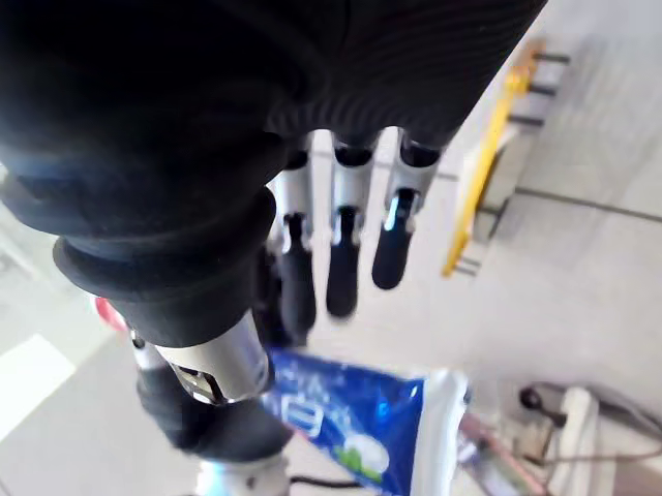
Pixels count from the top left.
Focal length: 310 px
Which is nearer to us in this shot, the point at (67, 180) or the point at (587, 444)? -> Between the point at (67, 180) and the point at (587, 444), the one closer to the camera is the point at (67, 180).
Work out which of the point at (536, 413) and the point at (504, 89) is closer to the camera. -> Weighing the point at (536, 413) against the point at (504, 89) for camera distance, the nearer is the point at (504, 89).
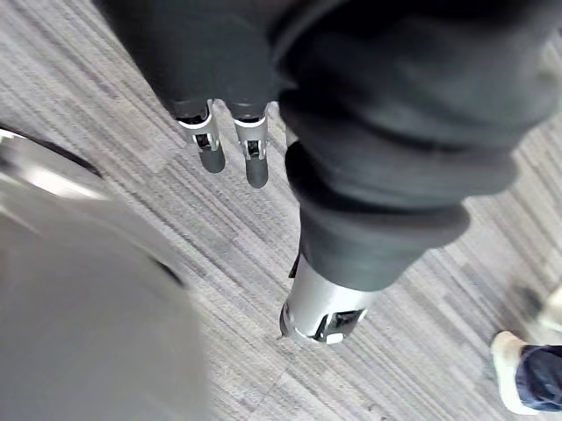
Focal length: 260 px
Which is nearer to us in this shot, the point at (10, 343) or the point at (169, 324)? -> Between the point at (10, 343) and the point at (169, 324), the one closer to the camera is the point at (10, 343).
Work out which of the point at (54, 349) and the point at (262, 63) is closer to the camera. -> Weighing the point at (54, 349) against the point at (262, 63) for camera distance, the nearer is the point at (262, 63).
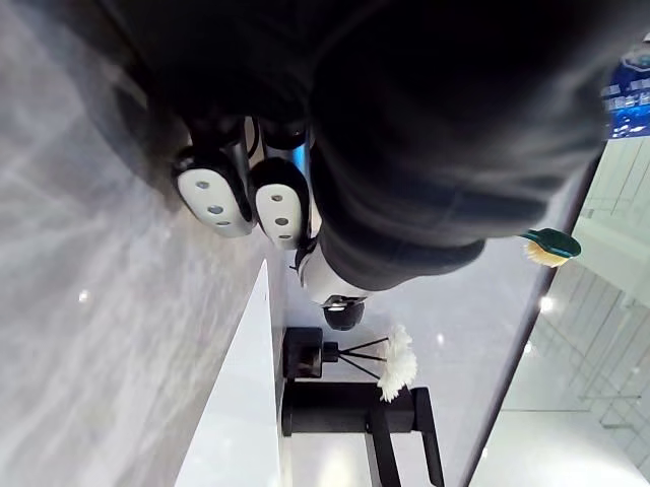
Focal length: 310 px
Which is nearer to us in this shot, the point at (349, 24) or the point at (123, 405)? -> Between the point at (349, 24) and the point at (123, 405), the one closer to the camera is the point at (349, 24).
